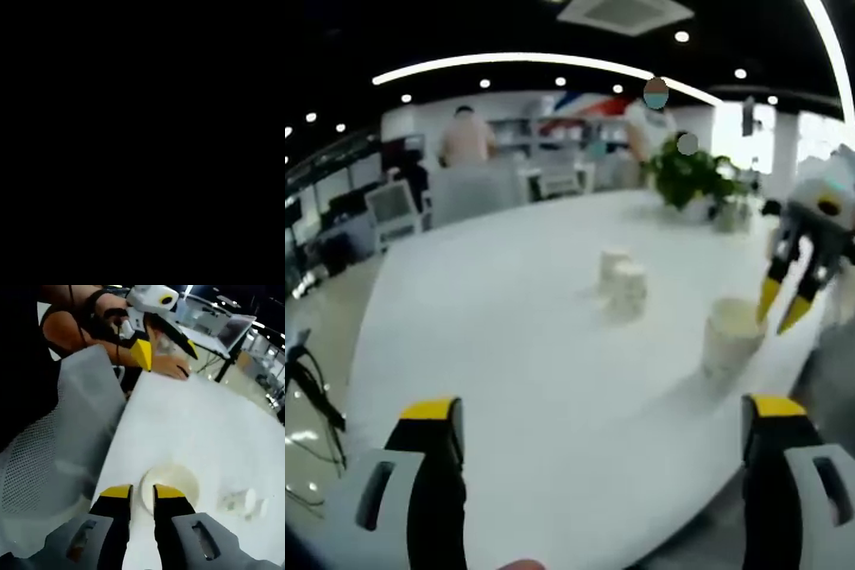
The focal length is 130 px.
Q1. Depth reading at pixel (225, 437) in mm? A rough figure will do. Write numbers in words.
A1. three hundred twenty millimetres

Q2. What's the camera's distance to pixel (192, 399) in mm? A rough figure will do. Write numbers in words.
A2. three hundred eighty-five millimetres

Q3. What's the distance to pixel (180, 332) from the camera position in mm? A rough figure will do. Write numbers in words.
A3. two hundred three millimetres

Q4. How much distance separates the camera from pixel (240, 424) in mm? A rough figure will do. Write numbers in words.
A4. three hundred sixty-nine millimetres

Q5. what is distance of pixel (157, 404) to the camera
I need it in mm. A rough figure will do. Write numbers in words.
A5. three hundred forty-two millimetres

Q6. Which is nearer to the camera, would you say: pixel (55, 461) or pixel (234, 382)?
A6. pixel (55, 461)

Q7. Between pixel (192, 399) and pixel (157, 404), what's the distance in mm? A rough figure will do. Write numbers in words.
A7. one hundred thirty-one millimetres

